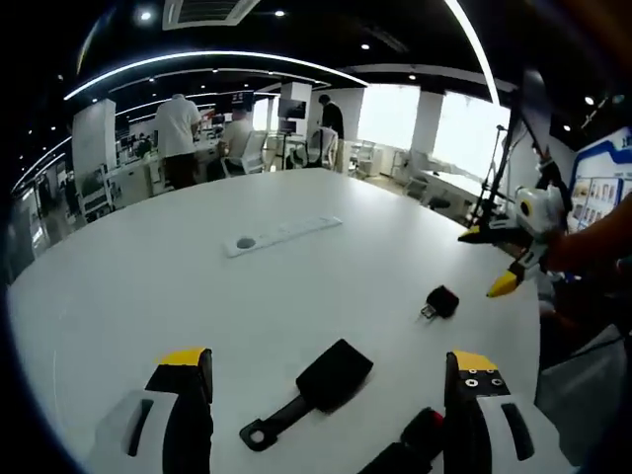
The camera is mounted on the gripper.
<question>nearer the camera? the spot at pixel [239, 124] or the spot at pixel [354, 295]
A) the spot at pixel [239, 124] B) the spot at pixel [354, 295]</question>
<answer>B</answer>
<question>nearer the camera? the spot at pixel [445, 267] or the spot at pixel [392, 410]
A) the spot at pixel [392, 410] B) the spot at pixel [445, 267]</question>
<answer>A</answer>
<question>nearer the camera? the spot at pixel [288, 355] or the spot at pixel [391, 97]
A) the spot at pixel [288, 355] B) the spot at pixel [391, 97]</question>
<answer>A</answer>
<question>From this vantage point, how far off is the spot at pixel [415, 232]?
A) 0.557 m B) 0.384 m</question>
<answer>A</answer>
<question>Measure the spot at pixel [288, 355] to the spot at pixel [391, 97], straight line.
A) 10.087 m B) 19.671 m C) 5.173 m</question>
<answer>C</answer>
<question>If I drew a straight line from the spot at pixel [415, 232] to the spot at pixel [239, 124], how long would it be?
A) 2.579 m B) 1.703 m C) 3.905 m D) 1.125 m</question>
<answer>A</answer>
